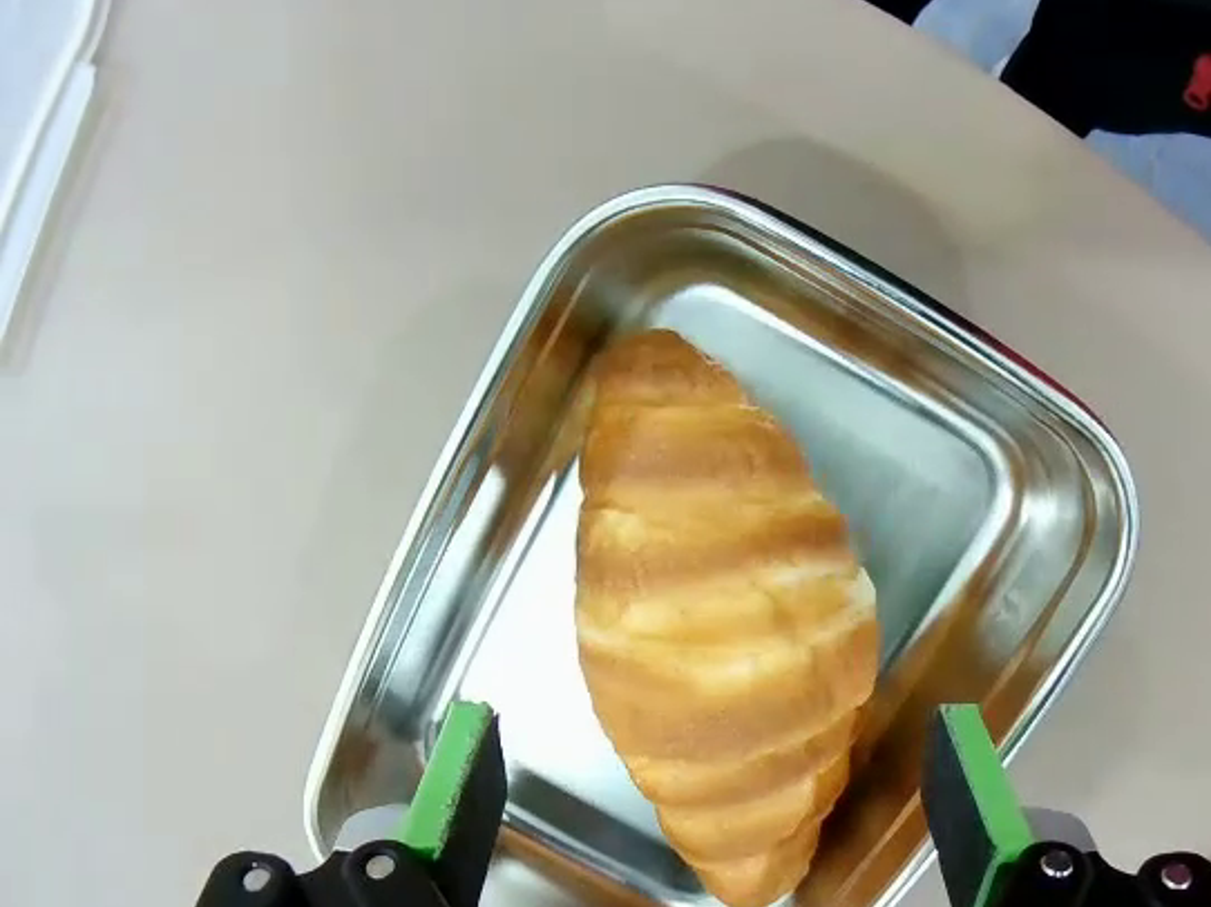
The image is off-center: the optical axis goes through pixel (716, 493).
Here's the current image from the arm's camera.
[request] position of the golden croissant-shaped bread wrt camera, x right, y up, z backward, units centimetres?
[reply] 0.2, -2.8, -16.2
